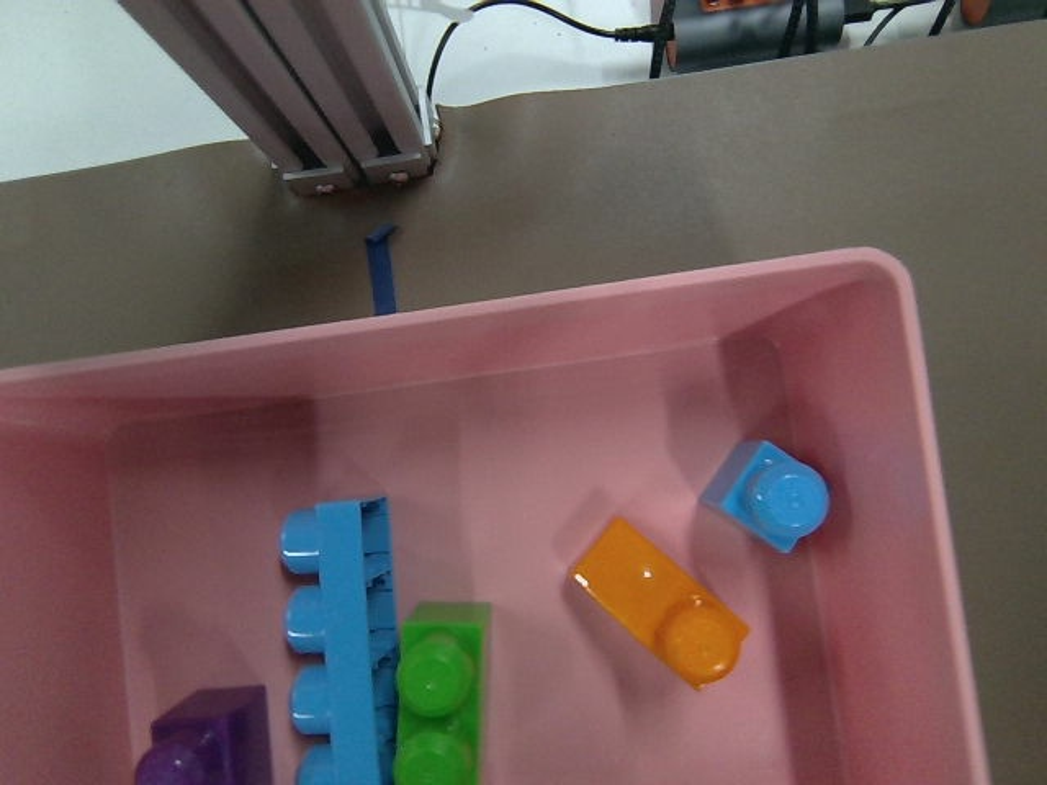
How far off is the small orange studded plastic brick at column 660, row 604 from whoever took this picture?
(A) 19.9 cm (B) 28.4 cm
B
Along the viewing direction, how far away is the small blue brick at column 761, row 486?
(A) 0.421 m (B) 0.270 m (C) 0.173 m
B
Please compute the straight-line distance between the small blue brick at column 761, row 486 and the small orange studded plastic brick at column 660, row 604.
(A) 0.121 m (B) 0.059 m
B
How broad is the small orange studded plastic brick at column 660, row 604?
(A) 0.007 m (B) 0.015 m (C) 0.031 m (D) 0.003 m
C
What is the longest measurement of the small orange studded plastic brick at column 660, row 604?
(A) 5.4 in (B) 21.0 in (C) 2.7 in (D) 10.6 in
C
